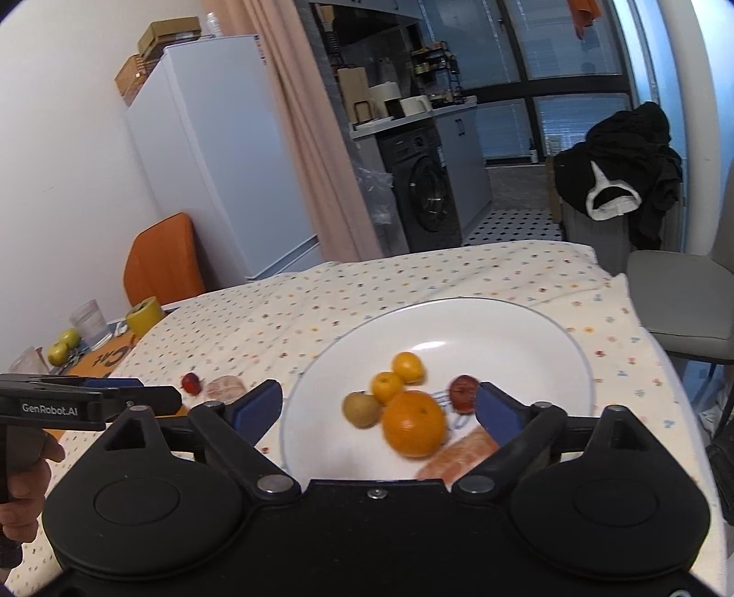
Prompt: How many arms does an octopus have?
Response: Eight arms

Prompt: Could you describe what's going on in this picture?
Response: A black gripper with dark blue pads is held over a table with a patterned cloth, where a big white dish holds several round fruit-like items. On the left, a hand holds another device labelled GenRobot.AI. Behind the table are a tall pale cabinet or fridge, a pinkish curtain, and a kitchen area with a dark front-loading washing machine.

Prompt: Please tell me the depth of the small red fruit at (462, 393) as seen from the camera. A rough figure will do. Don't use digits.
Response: Twenty-one centimetres

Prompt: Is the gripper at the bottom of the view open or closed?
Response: The gripper is open.

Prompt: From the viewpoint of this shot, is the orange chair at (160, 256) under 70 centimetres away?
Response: Nope

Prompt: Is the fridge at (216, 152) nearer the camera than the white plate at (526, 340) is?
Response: Nope

